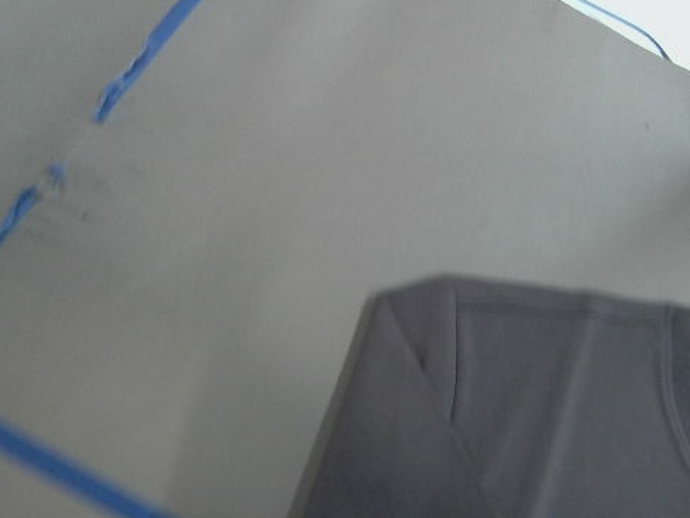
The spot at [277, 474] — depth? Answer: around 28.8cm
Where along the depth axis is the spot at [264, 309], counting from the camera? Answer: around 31.6cm
The spot at [233, 195] from the spot at [490, 408], distance? Answer: around 16.7cm
Could you estimate how far the spot at [233, 195] is from the camera? Answer: around 33.6cm
So how far away from us is the spot at [591, 441] in this picture? Answer: around 33.3cm
what is distance of the spot at [545, 216] to the camera Answer: around 38.2cm
